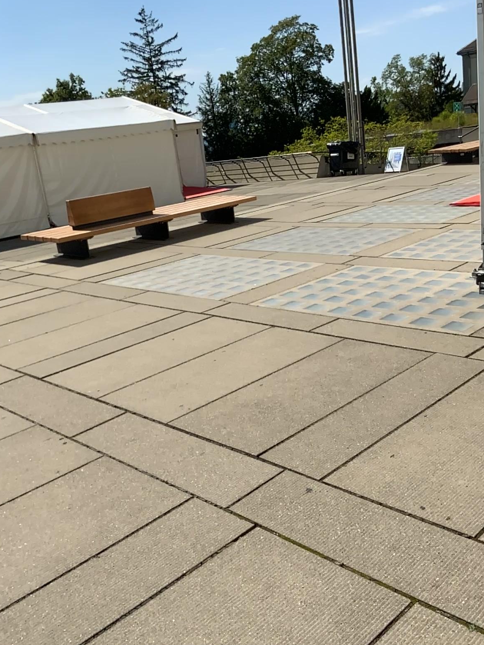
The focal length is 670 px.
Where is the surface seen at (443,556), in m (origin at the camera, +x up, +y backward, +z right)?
(-0.84, -2.35, 0.72)

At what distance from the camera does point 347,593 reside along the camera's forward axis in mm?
2234

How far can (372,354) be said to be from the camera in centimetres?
445

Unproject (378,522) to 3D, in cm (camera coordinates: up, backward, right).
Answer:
(-79, -260, 54)

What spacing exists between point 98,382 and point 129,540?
6.72 ft

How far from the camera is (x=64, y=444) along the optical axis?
3.72 m

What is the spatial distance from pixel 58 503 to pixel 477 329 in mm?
3072

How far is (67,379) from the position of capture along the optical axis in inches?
188

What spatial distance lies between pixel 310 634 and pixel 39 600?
101cm

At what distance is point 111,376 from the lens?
4.73m

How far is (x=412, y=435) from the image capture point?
3265mm

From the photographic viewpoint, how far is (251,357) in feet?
15.5

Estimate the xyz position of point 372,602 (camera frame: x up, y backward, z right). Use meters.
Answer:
(-0.93, -2.17, 0.43)

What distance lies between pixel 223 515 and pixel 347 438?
32.9 inches

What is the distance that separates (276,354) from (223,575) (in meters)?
2.41

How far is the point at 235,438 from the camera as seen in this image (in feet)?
11.4

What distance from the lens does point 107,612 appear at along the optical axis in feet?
7.56
